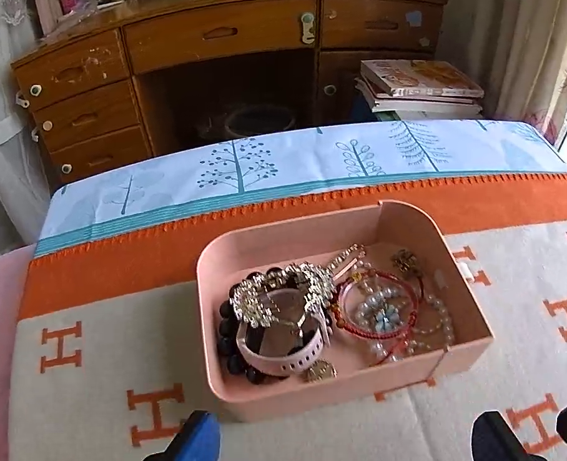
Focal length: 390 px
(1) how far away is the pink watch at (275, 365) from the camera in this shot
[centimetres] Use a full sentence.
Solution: The distance from the camera to the pink watch at (275, 365) is 21.9 centimetres.
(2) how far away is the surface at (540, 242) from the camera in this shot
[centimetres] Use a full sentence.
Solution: The distance from the camera to the surface at (540, 242) is 31.9 centimetres.
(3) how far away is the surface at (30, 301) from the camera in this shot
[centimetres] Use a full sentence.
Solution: The distance from the camera to the surface at (30, 301) is 31.6 centimetres.
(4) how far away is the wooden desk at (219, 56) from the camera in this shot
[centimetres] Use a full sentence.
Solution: The distance from the camera to the wooden desk at (219, 56) is 94.6 centimetres.
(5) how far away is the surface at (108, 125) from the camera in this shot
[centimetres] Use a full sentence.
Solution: The distance from the camera to the surface at (108, 125) is 103.0 centimetres.
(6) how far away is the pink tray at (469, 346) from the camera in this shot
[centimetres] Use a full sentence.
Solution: The distance from the camera to the pink tray at (469, 346) is 20.5 centimetres.
